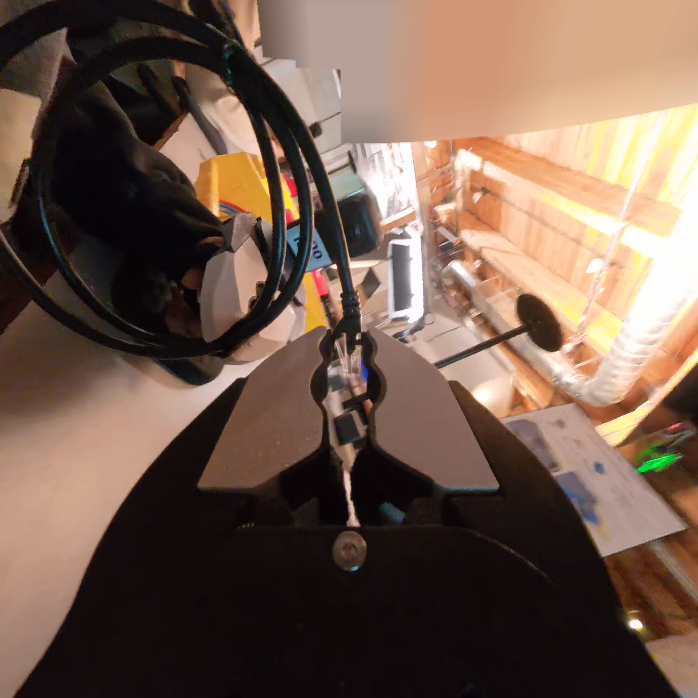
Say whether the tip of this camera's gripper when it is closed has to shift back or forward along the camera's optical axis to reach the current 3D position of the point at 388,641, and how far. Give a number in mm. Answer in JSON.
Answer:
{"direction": "back", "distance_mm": 104}

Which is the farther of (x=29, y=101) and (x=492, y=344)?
(x=492, y=344)

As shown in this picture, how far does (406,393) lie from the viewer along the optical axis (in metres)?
0.089

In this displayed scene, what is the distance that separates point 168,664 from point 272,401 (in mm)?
54

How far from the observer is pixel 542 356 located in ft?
11.173

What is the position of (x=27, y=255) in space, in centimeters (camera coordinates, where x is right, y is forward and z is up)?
(-19.8, 18.0, 5.8)

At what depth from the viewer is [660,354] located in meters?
2.681

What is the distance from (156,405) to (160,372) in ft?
0.106

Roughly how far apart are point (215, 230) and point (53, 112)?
0.428 feet

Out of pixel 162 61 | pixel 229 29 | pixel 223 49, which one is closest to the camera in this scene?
pixel 223 49

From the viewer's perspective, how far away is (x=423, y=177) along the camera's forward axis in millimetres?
4757

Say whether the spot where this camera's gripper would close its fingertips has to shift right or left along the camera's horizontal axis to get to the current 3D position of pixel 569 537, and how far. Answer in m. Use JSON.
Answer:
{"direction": "right", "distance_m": 0.042}

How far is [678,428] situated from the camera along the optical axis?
2.410 metres

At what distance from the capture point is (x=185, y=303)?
20.4 centimetres

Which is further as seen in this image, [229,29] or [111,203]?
[229,29]

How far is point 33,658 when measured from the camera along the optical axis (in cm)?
11.7

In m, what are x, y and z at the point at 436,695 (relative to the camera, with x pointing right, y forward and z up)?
(0.011, 0.036, -0.043)

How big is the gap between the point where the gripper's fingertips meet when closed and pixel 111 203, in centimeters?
21.0

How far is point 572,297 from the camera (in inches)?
135.87

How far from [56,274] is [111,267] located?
0.052 meters

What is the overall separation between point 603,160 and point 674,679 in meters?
5.160

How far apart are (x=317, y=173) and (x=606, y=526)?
0.763 m

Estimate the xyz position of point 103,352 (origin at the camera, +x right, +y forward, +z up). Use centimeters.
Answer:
(-16.9, 20.2, -0.2)

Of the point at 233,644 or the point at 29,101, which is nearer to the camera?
the point at 233,644

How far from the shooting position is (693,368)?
4.922ft

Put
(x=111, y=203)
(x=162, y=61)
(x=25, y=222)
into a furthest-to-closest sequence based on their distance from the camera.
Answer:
(x=162, y=61) > (x=111, y=203) > (x=25, y=222)

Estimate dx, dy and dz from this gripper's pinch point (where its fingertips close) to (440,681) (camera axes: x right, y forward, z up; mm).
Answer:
(12, -107, -51)
